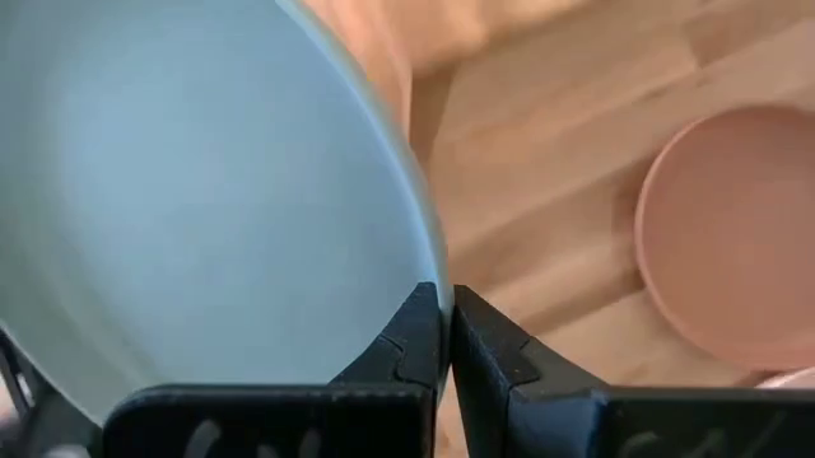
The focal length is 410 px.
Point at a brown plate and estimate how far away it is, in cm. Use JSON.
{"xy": [726, 210], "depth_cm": 30.7}
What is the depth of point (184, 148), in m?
0.13
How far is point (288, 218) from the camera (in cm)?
12.3
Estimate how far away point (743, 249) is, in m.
0.31
